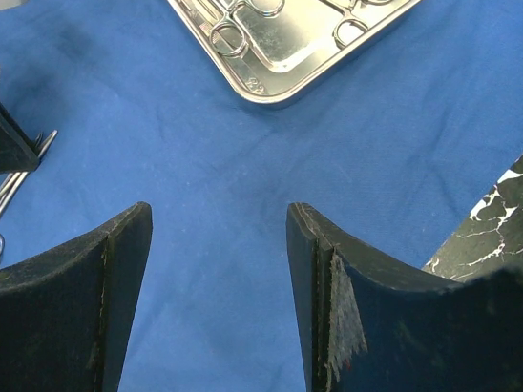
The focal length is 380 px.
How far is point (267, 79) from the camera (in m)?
0.295
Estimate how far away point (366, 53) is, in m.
0.278
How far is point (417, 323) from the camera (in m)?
0.050
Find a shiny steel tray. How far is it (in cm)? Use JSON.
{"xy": [291, 46], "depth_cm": 29.5}
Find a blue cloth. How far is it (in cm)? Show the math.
Location: (397, 144)
Edge pixels: (43, 163), (510, 163)
Apparent size = 510 - 43 = 467 px
Physical size ≈ 35.8 cm
Depth = focal length × physical size / apparent size = 380 × 35.8 / 467 = 29.1 cm
